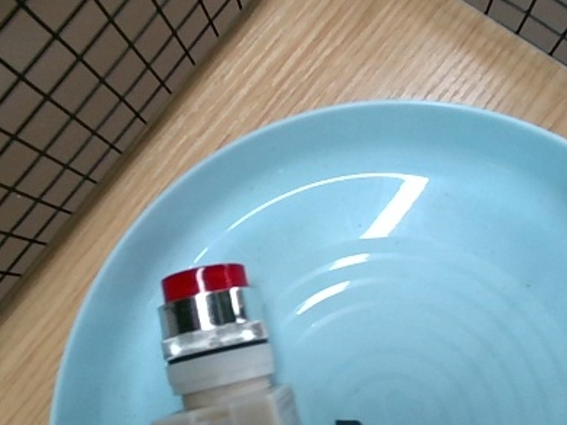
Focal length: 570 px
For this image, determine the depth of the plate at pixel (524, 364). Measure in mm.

~153mm.

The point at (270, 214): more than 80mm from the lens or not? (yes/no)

Yes.

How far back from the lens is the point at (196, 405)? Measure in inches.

~5.6in.

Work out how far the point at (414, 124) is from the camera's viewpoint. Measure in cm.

~16.4cm.

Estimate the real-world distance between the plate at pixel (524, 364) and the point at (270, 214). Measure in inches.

~3.3in.

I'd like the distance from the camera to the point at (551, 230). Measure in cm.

~15.7cm.

